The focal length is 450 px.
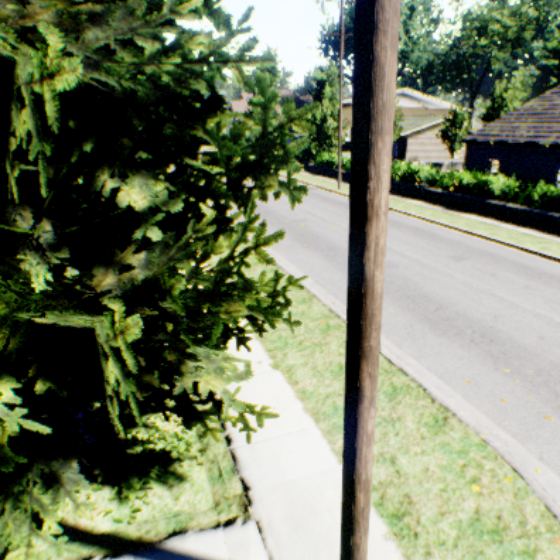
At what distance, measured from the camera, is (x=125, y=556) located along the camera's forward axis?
4.23 meters

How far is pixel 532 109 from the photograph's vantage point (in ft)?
80.3

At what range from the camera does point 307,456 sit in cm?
541

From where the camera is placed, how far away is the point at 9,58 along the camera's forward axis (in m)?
3.01

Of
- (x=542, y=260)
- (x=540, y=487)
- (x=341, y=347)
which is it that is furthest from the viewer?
(x=542, y=260)

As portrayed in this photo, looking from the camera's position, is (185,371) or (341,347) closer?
(185,371)

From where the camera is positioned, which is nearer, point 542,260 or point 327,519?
point 327,519

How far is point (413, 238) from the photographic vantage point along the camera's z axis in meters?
17.6

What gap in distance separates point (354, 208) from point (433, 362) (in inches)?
241

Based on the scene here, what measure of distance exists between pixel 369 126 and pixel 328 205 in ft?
77.6

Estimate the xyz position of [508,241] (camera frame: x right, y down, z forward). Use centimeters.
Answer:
(878, -149, 1655)

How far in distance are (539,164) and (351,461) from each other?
24.1 metres

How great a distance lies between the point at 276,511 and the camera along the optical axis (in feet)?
15.1

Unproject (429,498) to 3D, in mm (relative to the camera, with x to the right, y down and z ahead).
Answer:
(1643, 2413, 4561)

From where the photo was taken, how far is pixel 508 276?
41.4 feet

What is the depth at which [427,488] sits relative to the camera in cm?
470

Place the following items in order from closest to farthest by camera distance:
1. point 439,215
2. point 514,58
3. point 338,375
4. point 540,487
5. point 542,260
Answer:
point 540,487 → point 338,375 → point 542,260 → point 439,215 → point 514,58

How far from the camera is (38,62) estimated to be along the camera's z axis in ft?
8.50

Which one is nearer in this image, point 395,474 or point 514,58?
point 395,474

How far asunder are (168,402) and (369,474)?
4.45m

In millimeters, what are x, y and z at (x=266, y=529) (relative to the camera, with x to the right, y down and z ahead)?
(-133, 2530, 4373)

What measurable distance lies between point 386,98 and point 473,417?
5.33m

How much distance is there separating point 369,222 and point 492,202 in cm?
2171
